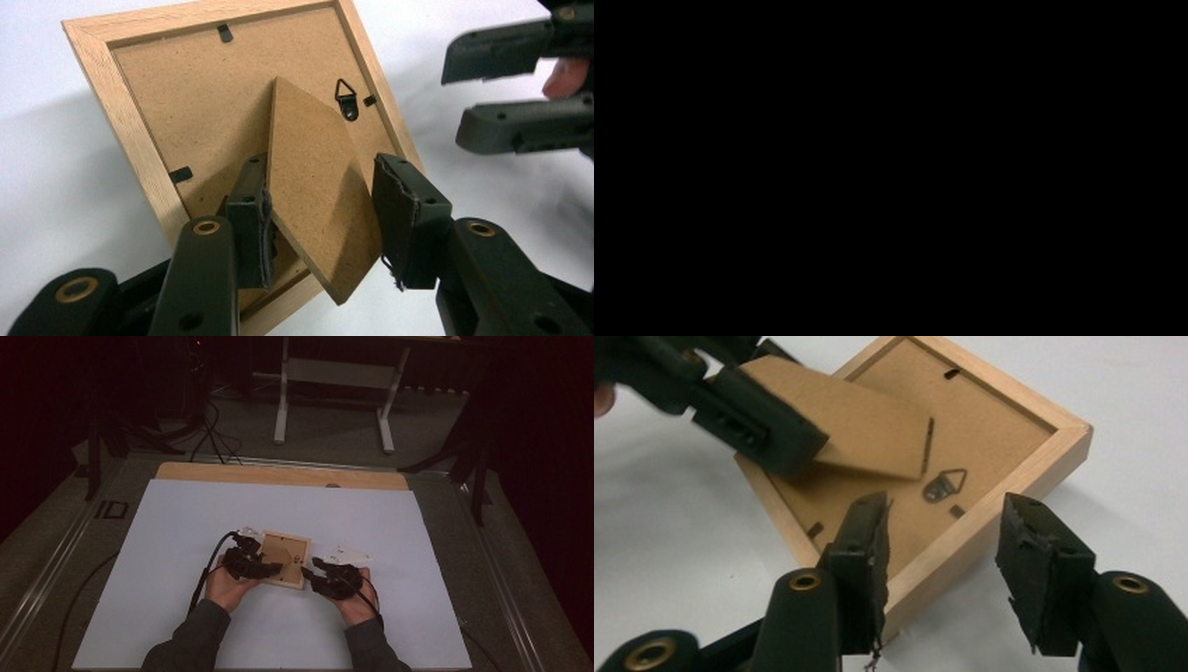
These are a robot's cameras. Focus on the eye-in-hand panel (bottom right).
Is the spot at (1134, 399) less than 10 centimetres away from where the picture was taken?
No
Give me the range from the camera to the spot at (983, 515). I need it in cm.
The depth is 12.9 centimetres.
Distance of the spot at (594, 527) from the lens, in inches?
Looks like 8.1 inches.
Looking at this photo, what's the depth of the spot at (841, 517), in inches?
5.9 inches or so.
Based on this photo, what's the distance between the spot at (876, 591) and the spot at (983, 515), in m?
Roughly 0.067 metres.
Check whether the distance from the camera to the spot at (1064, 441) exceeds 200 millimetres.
No
